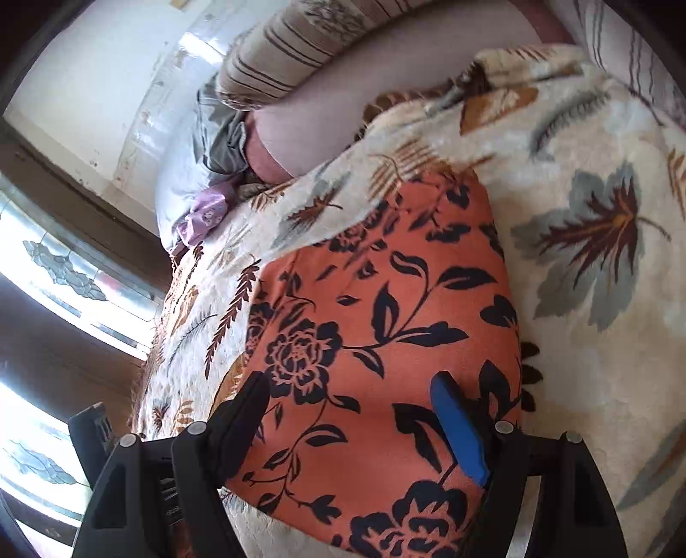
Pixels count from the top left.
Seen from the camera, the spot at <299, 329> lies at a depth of 209 millimetres.
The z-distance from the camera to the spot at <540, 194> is 181 millimetres.
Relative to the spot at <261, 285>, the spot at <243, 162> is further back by 293 millimetres.
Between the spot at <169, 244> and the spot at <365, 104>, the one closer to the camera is the spot at <365, 104>.
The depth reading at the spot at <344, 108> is 411 millimetres.
